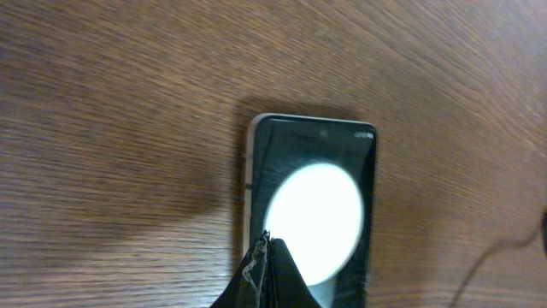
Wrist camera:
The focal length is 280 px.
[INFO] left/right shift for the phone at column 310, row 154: 0.017m to the right.
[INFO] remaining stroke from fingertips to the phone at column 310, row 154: 0.039m.
